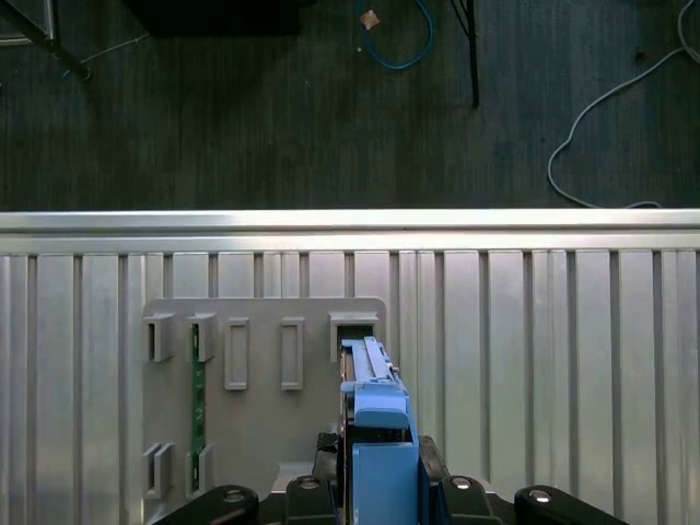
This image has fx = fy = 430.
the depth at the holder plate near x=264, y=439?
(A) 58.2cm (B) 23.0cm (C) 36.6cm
C

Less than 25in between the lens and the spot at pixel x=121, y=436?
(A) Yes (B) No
A

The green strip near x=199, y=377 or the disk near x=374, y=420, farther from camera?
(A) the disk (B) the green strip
B

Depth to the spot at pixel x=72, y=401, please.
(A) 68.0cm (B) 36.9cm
B

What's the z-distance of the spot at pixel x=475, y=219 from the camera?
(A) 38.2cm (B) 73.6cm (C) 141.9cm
A

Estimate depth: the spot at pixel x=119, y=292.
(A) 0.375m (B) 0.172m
A

